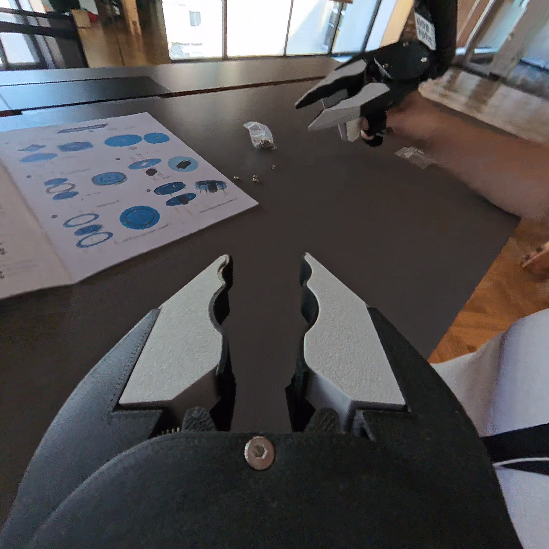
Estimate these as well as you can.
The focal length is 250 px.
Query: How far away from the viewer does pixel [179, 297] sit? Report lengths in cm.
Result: 9.8
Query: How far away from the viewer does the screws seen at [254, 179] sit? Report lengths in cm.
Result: 34.5
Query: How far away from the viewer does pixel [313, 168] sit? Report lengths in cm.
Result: 39.4
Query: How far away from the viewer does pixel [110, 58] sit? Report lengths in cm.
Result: 256.2
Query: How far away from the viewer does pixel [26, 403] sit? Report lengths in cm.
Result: 14.9
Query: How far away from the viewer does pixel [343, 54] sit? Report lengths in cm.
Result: 509.7
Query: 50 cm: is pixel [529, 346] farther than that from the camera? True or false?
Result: False.
